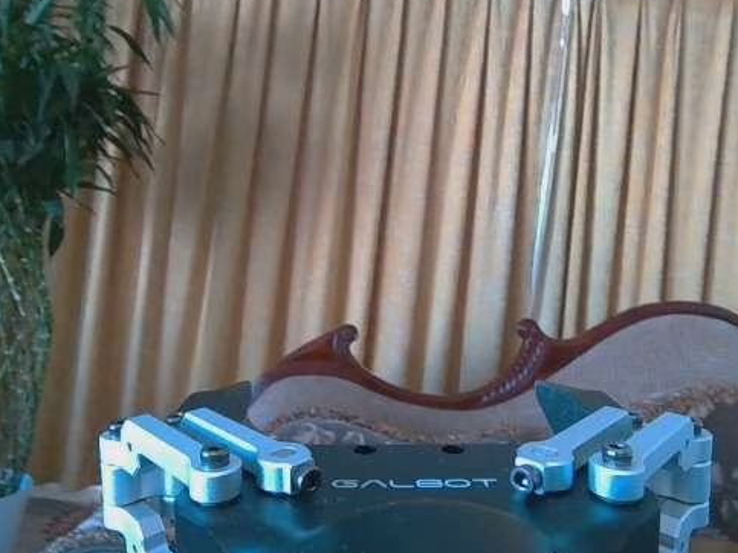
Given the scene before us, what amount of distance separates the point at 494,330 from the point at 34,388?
1622 mm

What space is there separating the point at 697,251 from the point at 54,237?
2.432m

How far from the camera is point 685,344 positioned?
6.047 ft

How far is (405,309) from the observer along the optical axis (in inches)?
95.30

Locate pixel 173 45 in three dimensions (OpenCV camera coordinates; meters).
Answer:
(-0.801, -0.948, 2.419)

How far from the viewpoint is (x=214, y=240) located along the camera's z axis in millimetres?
2444

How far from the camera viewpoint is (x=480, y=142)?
7.960 ft

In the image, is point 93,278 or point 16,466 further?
point 93,278

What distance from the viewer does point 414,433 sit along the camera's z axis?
68.67 inches

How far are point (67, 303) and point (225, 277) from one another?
2.110 ft

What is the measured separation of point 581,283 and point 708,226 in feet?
1.902

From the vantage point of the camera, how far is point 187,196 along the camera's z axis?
2.434 metres

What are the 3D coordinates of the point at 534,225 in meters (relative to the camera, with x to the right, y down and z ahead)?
(0.663, -0.207, 2.421)

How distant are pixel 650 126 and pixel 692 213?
0.400 m

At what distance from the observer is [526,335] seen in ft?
6.223

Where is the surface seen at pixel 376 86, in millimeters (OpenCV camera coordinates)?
(31, -776, 2430)

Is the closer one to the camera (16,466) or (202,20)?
(16,466)

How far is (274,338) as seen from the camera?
2454mm

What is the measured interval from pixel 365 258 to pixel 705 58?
164.0 cm

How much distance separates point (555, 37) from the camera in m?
2.425
